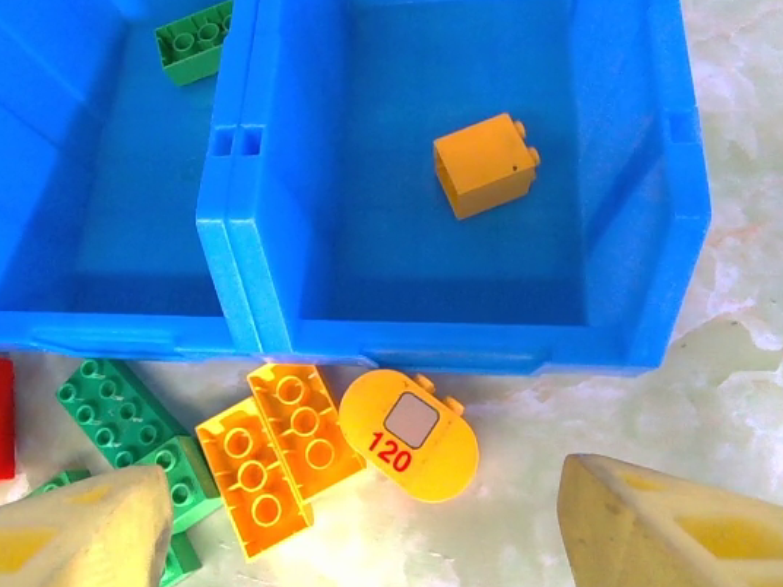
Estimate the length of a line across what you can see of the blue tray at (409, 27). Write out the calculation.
True size ~ 16.1 cm
Edges: (214, 143), (700, 143)
Size in pixels = 700 - 214 = 486 px
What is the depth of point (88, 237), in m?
0.332
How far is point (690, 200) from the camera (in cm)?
16.9
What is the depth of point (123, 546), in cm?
7.7
